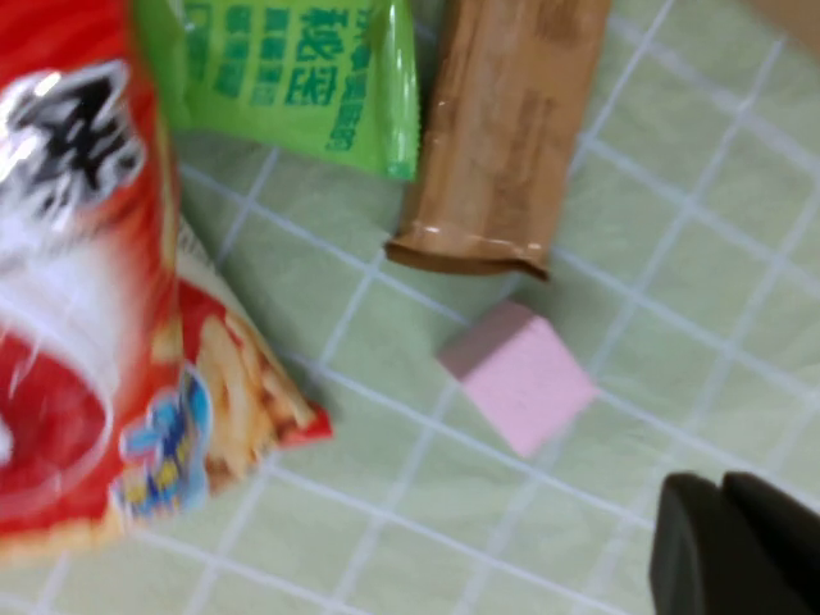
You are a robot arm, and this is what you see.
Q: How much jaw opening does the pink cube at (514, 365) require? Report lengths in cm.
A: 4.9 centimeters
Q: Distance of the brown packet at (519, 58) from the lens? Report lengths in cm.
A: 26.8 centimeters
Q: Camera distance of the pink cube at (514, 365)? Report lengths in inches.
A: 10.4 inches
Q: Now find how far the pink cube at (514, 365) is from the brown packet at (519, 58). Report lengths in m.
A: 0.106 meters
